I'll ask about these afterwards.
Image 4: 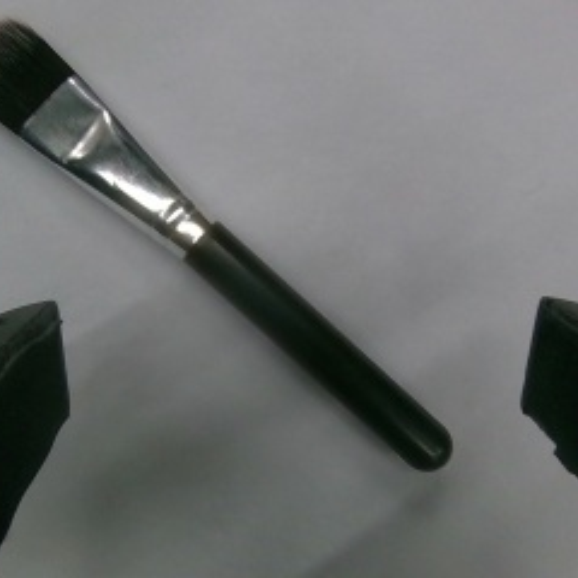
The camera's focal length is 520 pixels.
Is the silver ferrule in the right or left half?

left

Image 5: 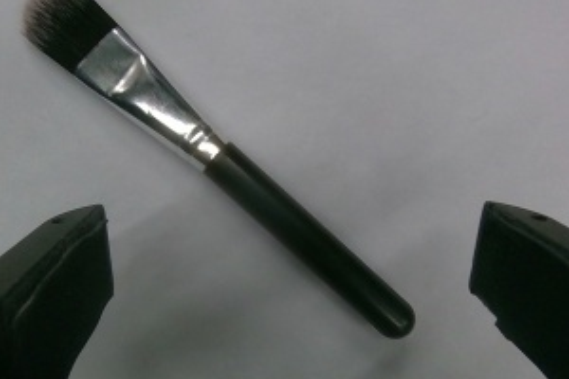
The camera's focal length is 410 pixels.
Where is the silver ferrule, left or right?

left

